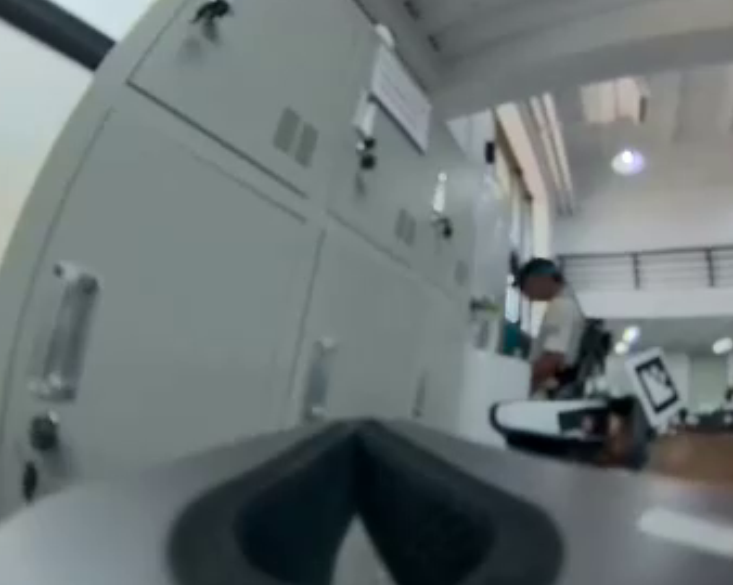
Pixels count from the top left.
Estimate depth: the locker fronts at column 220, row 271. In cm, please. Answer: 32.6 centimeters.
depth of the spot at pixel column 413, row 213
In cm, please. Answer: 64.9 centimeters.
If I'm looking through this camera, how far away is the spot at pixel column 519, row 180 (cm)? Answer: 532.1 centimeters.
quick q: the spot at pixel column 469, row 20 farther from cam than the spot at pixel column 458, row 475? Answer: Yep.
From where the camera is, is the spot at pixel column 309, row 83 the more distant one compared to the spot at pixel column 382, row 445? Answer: Yep.
